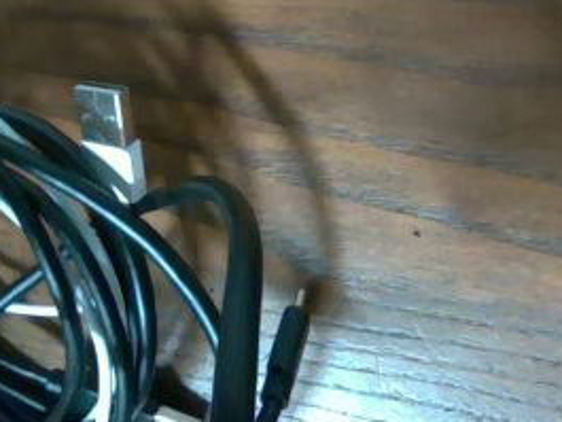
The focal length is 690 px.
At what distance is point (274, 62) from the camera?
175 mm

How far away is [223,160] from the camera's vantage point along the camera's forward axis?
0.180m

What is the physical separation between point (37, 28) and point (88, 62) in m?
0.020

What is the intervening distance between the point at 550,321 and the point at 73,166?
11.8 centimetres

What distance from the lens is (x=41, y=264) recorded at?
15.7 centimetres

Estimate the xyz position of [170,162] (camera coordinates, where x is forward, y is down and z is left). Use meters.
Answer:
(0.185, -0.013, 0.030)

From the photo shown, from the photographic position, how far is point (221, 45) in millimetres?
179

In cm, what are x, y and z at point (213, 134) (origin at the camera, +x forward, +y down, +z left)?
(18.1, -2.0, 1.8)

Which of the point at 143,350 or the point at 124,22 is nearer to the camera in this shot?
the point at 143,350

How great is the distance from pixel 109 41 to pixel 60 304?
0.075 metres

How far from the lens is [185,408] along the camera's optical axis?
18.8 cm

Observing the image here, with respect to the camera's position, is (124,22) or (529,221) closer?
(529,221)

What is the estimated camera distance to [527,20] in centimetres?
15.8

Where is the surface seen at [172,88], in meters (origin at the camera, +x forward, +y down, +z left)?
(0.183, -0.032, 0.029)

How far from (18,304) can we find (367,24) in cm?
12.0

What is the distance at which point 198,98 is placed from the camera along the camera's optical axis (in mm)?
181

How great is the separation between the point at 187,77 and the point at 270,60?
2.3 cm

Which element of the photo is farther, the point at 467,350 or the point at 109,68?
the point at 109,68

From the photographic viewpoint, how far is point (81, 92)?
0.172m

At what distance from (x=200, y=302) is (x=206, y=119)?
0.166 feet

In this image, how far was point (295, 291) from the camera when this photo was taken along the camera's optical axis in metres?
0.176
